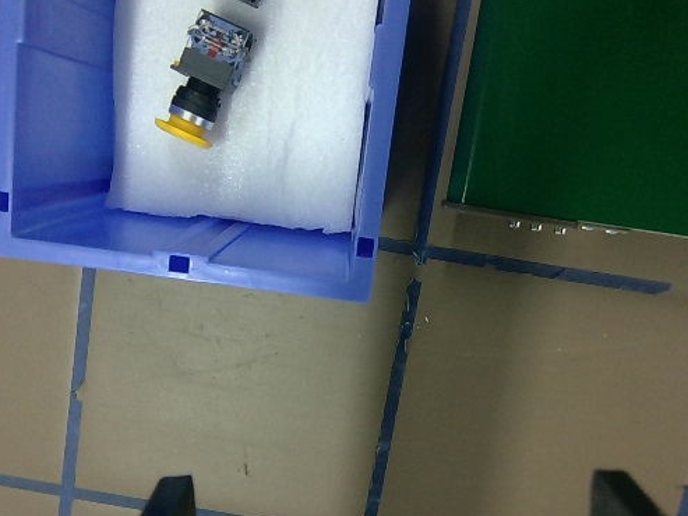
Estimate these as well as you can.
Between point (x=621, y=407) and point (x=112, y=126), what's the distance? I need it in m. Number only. 0.421
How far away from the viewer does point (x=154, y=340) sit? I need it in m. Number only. 0.487
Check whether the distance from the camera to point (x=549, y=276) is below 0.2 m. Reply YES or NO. NO.
